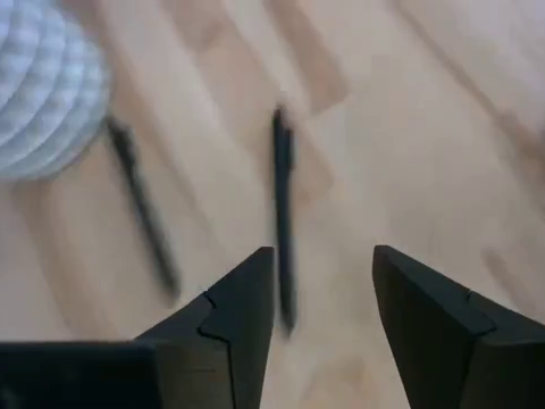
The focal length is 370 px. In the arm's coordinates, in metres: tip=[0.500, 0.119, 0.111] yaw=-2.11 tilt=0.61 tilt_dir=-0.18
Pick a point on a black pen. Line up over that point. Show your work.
Black pen: at (282, 131)
Spot straight below the gripper: (360, 272)
Gap right in the image: about -0.049 m
Gap up in the image: about 0.092 m
Image right, in the arm's axes = (cos(yaw), sin(yaw)) = (cos(-2.11), sin(-2.11)) = (-0.513, -0.858)
Image up, in the arm's axes = (-sin(yaw), cos(yaw)) = (0.858, -0.513)
Move = gap right * image right + gap up * image up = -0.049 * (-0.513, -0.858) + 0.092 * (0.858, -0.513) = (0.104, -0.005) m
Target = tip + move = (0.500, 0.119) + (0.104, -0.005) = (0.604, 0.114) m
Length of the move = sqrt(0.104^2 + (-0.005)^2) = 0.104 m
Lined up before moving (within 0.02 m)? 0.104 >= 0.02, so no
